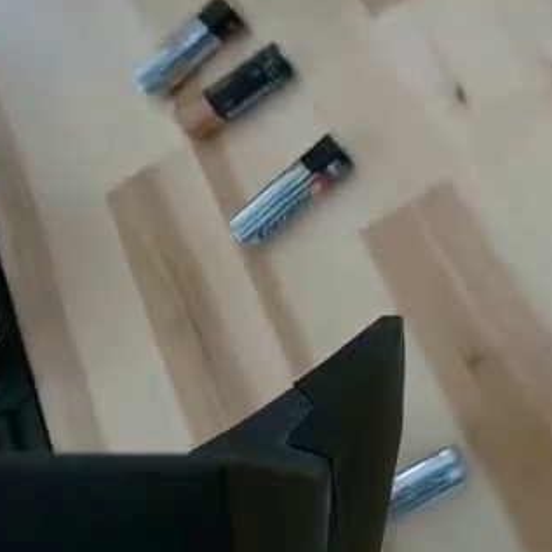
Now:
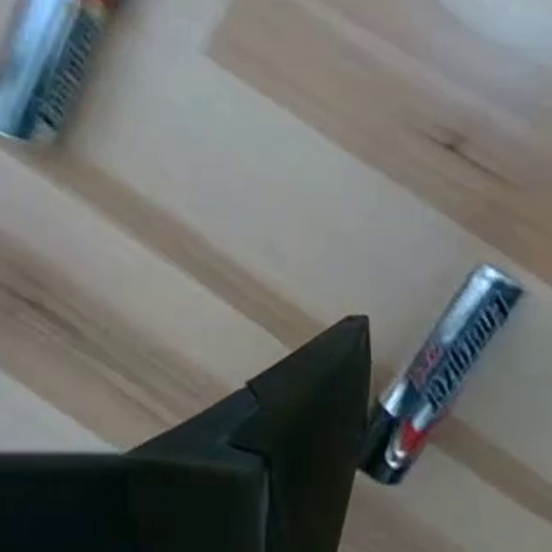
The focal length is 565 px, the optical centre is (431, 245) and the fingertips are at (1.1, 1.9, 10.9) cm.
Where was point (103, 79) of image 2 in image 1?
[299, 223]
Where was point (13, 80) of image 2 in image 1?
[253, 207]
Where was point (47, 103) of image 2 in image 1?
[265, 225]
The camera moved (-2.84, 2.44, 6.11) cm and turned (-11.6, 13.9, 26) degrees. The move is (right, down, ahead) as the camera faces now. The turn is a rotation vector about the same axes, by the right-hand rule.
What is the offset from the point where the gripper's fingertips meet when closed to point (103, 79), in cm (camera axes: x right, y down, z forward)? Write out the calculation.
Same point in image 1: (299, 223)
Lens distortion: small
With the camera's turn undone = (299, 223) rotated by (11.6, -13.9, -26) degrees = (120, 203)
Parallax in y = 203 - 79 = 124 px
Pixels from centre = 203 - 245 = -42 px
Depth = (focal length · move down - pixels from centre · move ahead) / parallax = (565 · 2.44 - (-42) · 6.11) / 124 = (1378.6 - (-256.62)) / 124 = 1635.22 / 124 = 13.2 cm
Right of the camera = (x - centre x) · depth / focal length = (103 - 431) · 13.2 / 565 = -7.7 cm
Down from the camera = (y - centre y) · depth / focal length = (79 - 245) · 13.2 / 565 = -3.9 cm
Offset = (right, down, depth) - fingertips = (-7.7, -3.9, 13.2) - (1.1, 1.9, 10.9) = (-8.8, -5.8, 2.3) cm
Between the fingers? no
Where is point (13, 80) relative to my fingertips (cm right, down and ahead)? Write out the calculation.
Same point in image 1: (253, 207)
Lens distortion: small
With the camera's turn undone = (253, 207) rotated by (11.6, -13.9, -26) degrees = (59, 210)
Parallax in y = 210 - 80 = 130 px
Pixels from centre = 210 - 245 = -35 px
Depth = (focal length · move down - pixels from centre · move ahead) / parallax = (565 · 2.44 - (-35) · 6.11) / 130 = (1378.6 - (-213.85)) / 130 = 1592.45 / 130 = 12.2 cm
Right of the camera ≈ -9.2 cm
Down from the camera ≈ -3.6 cm
Offset = (right, down, depth) - fingertips = (-9.2, -3.6, 12.2) - (1.1, 1.9, 10.9) = (-10.3, -5.5, 1.3) cm
Between the fingers? no
